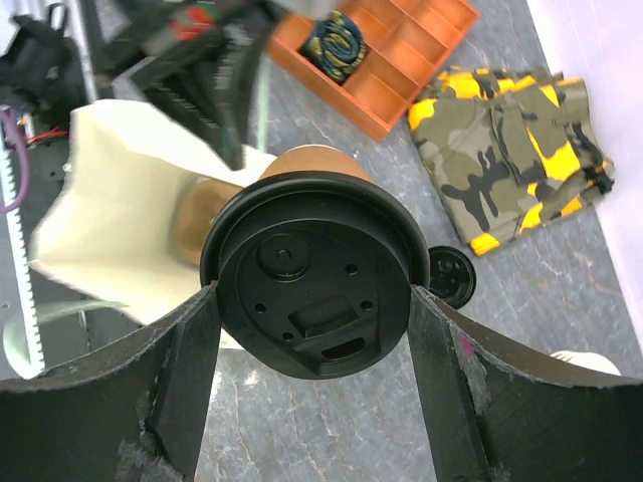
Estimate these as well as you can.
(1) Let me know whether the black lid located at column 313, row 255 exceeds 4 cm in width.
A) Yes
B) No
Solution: A
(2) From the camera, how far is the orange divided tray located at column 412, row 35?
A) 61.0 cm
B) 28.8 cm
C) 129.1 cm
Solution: A
